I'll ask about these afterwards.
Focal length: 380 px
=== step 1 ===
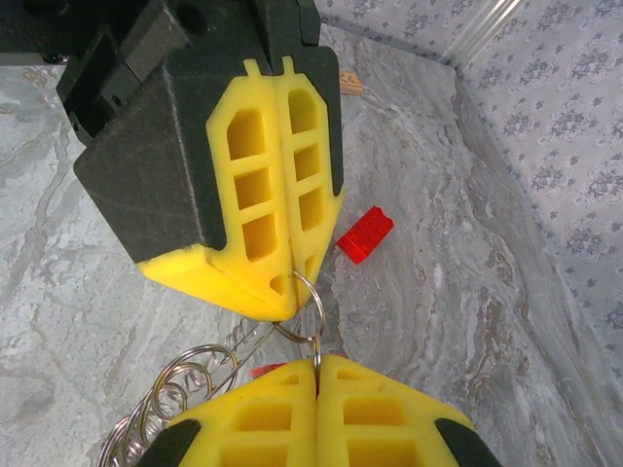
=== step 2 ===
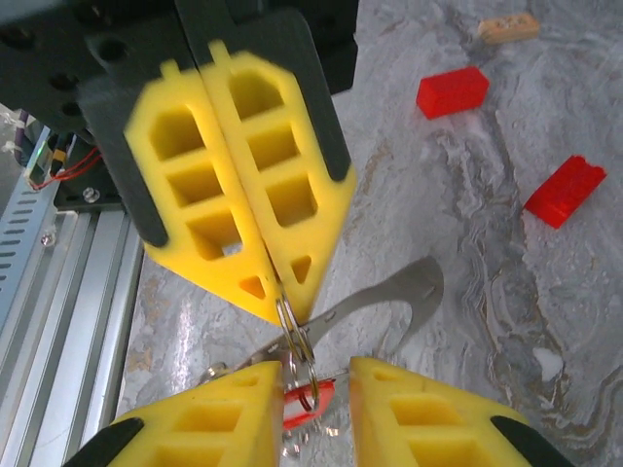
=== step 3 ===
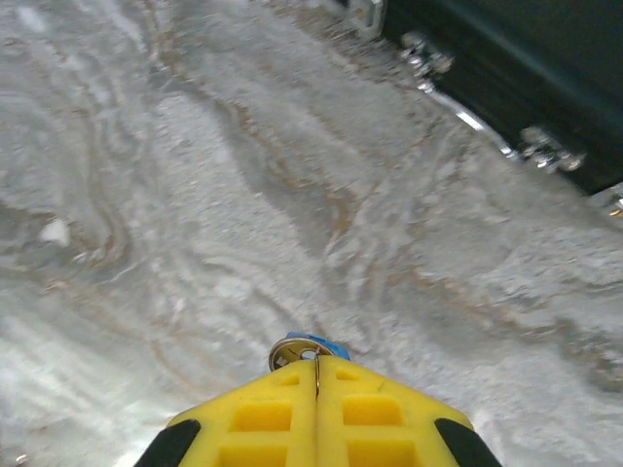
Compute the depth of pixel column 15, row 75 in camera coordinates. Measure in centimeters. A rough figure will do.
29 cm
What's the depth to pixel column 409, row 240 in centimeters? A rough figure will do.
25 cm
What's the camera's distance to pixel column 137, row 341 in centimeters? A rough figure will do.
24 cm
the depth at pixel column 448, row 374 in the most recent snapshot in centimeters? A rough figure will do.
23 cm
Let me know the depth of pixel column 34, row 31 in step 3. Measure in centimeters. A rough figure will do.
30 cm
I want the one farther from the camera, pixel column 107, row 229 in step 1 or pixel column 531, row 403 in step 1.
pixel column 531, row 403 in step 1
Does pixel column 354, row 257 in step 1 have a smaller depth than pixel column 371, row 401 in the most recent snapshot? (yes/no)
no
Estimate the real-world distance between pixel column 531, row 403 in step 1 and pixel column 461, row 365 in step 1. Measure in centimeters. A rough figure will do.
10 cm
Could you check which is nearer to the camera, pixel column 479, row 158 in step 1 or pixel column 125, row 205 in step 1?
pixel column 125, row 205 in step 1
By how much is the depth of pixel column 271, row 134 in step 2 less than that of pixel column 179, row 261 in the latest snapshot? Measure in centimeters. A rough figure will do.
17 cm
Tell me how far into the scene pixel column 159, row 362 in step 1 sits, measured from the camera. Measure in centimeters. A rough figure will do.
26 cm
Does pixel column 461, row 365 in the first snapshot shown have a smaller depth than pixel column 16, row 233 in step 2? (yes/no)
no
